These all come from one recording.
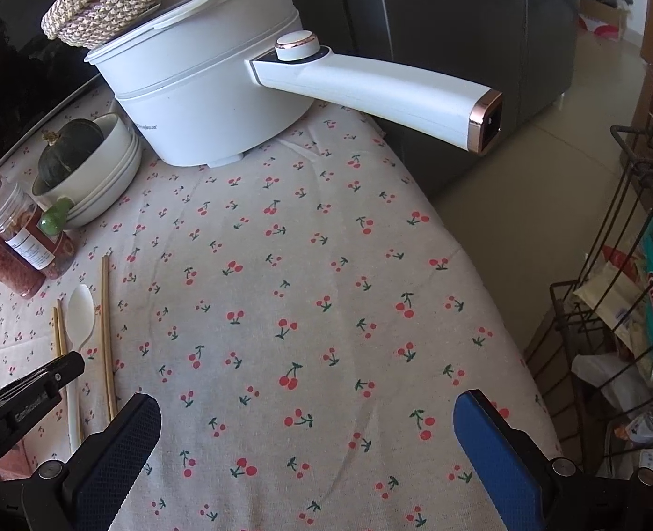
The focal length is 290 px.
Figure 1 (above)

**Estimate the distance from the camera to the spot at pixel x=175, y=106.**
0.283 metres

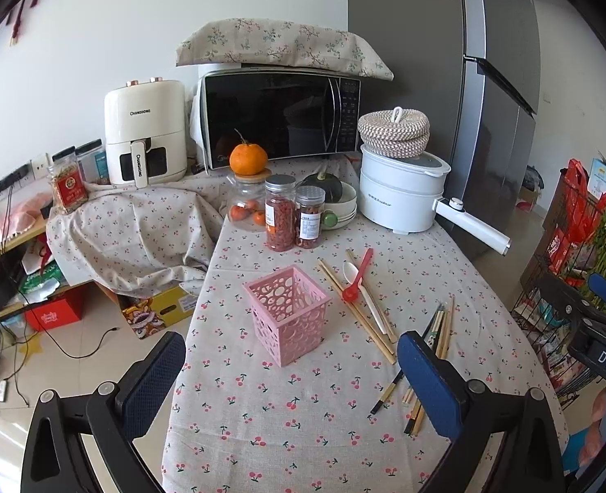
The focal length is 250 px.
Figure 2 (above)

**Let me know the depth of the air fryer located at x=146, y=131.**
0.490 metres

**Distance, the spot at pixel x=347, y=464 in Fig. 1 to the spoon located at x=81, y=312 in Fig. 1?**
0.294 metres

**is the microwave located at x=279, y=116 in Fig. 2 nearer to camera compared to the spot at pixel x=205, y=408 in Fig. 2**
No

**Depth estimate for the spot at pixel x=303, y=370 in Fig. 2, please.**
0.308 metres

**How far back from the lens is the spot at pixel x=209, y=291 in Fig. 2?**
0.417 metres

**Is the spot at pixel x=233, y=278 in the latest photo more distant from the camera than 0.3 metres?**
Yes

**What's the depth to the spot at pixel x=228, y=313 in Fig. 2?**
0.382 metres

